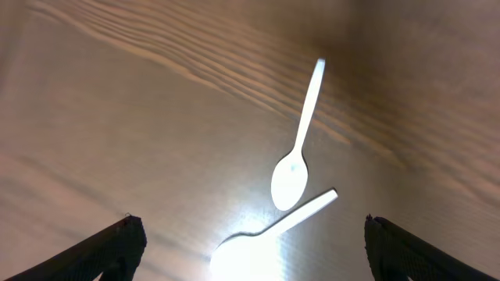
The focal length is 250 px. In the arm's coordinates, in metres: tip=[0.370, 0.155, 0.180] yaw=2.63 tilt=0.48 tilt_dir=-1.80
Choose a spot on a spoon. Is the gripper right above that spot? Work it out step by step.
Spoon: at (289, 180)
Spot straight below the gripper: (275, 172)
Offset right in the image ≈ 0.016 m
Offset up in the image ≈ -0.010 m
Image right, in the arm's axes = (cos(yaw), sin(yaw)) = (cos(2.63), sin(2.63)) = (-0.872, 0.490)
Image up, in the arm's axes = (-sin(yaw), cos(yaw)) = (-0.490, -0.872)
Move = offset right × image right + offset up × image up = 0.016 × (-0.872, 0.490) + (-0.010) × (-0.490, -0.872) = (-0.009, 0.017) m
Goal = tip + move = (0.370, 0.155) + (-0.009, 0.017) = (0.361, 0.172) m
Distance to move = √((-0.009)² + 0.017²) = 0.019 m
Lined up (within 0.02 m)? 0.019 < 0.02, so yes
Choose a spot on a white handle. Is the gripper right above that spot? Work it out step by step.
White handle: at (315, 84)
Spot straight below the gripper: (275, 172)
Offset right in the image ≈ 0.042 m
Offset up in the image ≈ 0.096 m
Image right, in the arm's axes = (cos(yaw), sin(yaw)) = (cos(2.63), sin(2.63)) = (-0.872, 0.490)
Image up, in the arm's axes = (-sin(yaw), cos(yaw)) = (-0.490, -0.872)
Move = offset right × image right + offset up × image up = 0.042 × (-0.872, 0.490) + 0.096 × (-0.490, -0.872) = (-0.084, -0.063) m
Goal = tip + move = (0.370, 0.155) + (-0.084, -0.063) = (0.286, 0.092) m
Distance to move = √((-0.084)² + (-0.063)²) = 0.105 m
Lined up (within 0.02 m)? 0.105 ≥ 0.02, so no
